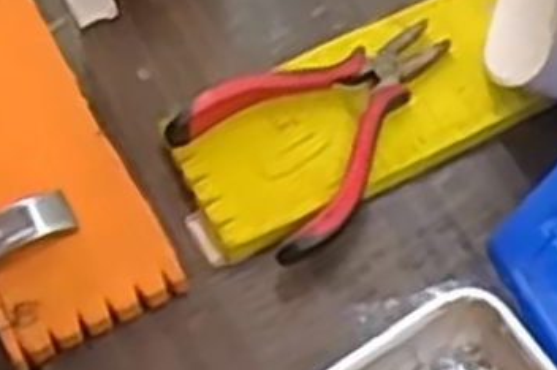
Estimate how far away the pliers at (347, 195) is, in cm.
49.3
